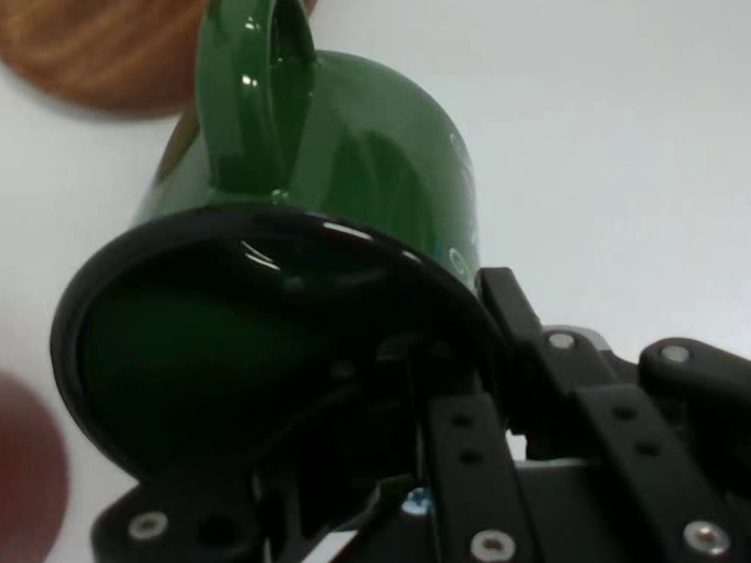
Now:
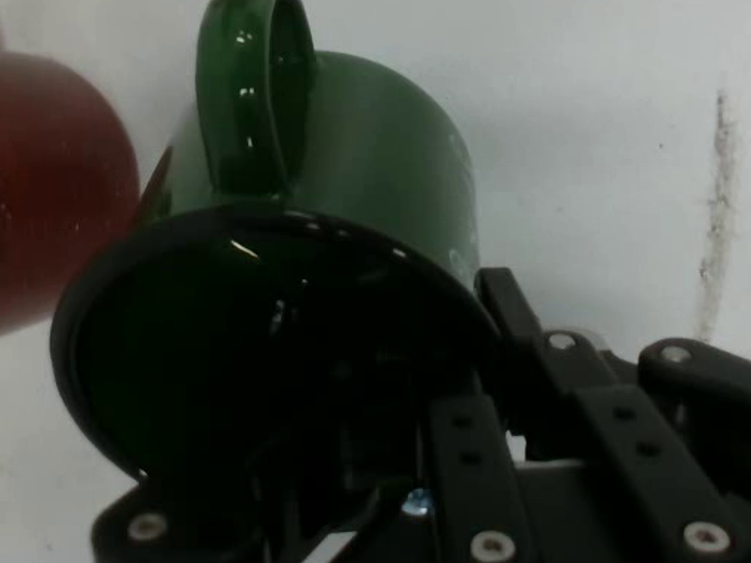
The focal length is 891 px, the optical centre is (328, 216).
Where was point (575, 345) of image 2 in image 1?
on the gripper
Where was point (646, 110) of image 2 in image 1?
hidden
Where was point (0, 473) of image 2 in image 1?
out of view
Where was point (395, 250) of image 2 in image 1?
moved
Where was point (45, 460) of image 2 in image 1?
out of view
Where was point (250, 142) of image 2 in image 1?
moved
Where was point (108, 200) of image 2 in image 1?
[38, 509]
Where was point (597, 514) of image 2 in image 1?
on the gripper
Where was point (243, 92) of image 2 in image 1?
moved
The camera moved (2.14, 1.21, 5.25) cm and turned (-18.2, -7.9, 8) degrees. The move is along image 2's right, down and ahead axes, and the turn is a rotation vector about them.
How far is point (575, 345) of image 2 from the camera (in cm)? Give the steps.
Match in image 1: it moves with the camera, so can't triangulate
Depth ≈ 15.0 cm
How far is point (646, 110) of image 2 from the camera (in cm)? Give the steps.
Match in image 1: hidden, so can't triangulate
Depth ≈ 24.3 cm
